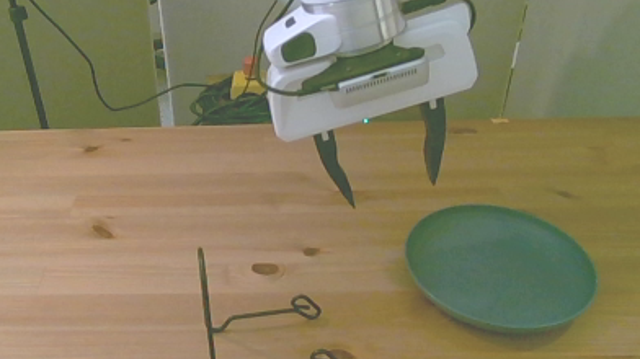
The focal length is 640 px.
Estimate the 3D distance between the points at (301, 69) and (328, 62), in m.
0.03
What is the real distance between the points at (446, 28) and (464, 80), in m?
0.06
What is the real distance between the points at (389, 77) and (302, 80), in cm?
8.1
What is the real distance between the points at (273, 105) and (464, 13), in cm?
19.4
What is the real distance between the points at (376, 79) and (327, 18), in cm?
8.4
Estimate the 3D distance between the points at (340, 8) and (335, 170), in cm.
17.4
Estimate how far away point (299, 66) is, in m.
0.58
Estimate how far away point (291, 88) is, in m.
0.60
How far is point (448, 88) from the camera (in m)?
0.60
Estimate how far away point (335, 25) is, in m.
0.55
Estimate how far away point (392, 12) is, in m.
0.55
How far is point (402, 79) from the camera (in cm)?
59.7
